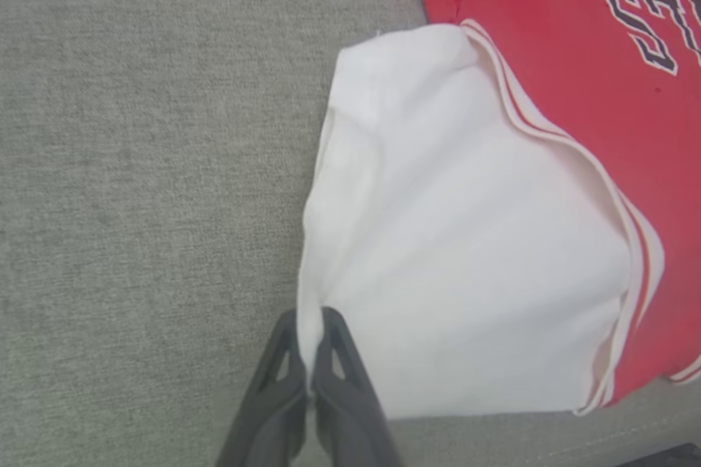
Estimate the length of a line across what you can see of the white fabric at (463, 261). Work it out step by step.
Actual size ≈ 15.1 cm
Edges: (456, 413), (475, 48)
Size in the image = √((475 − 456)² + (413 − 48)²) = 365 px
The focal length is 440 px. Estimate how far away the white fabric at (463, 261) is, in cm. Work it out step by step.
Depth = focal length × actual size ÷ size in the image = 440 × 15.1 ÷ 365 = 18.2 cm
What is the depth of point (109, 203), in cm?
15.0
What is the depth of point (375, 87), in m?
0.167
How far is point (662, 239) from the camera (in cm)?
19.3
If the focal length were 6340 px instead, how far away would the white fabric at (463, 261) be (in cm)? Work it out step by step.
Depth = focal length × actual size ÷ size in the image = 6340 × 15.1 ÷ 365 = 262.3 cm
